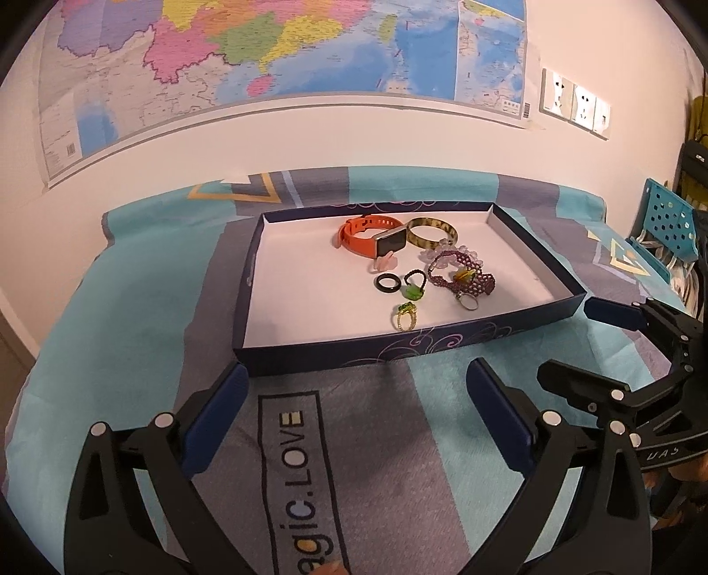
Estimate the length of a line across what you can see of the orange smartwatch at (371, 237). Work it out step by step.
True size: about 7.1 cm
Edge pixels: (336, 237), (406, 237)
Apparent size = 406 - 336 = 70 px
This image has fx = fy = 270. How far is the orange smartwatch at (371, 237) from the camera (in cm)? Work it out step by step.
Depth = focal length * true size / apparent size = 270 * 7.1 / 70 = 27.4 cm
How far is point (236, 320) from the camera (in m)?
0.166
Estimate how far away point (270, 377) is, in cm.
16.9
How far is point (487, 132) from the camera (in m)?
0.354
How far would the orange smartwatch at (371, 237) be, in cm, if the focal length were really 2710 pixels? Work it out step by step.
Depth = focal length * true size / apparent size = 2710 * 7.1 / 70 = 274.9 cm
